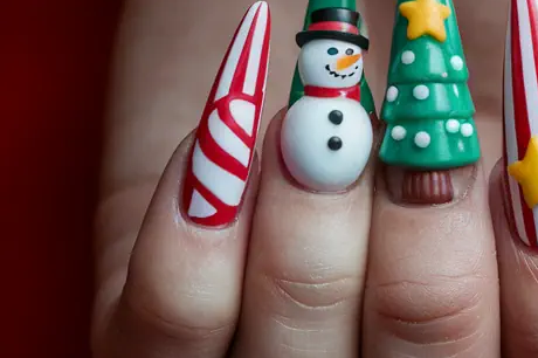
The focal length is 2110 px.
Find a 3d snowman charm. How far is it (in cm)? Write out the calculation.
Position in the image: (329, 104)
Endpoints: (323, 191), (335, 8)
Apparent size = √((335 − 323)² + (191 − 8)²) = 183 px
True size ≈ 1.9 cm
Distance from the camera = focal length × true size ÷ apparent size = 2110 × 1.9 ÷ 183 = 21.9 cm
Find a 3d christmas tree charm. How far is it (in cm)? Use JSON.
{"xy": [426, 84], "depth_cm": 22.4}
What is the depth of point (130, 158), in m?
0.27
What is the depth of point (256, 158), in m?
0.24
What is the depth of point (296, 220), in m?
0.23
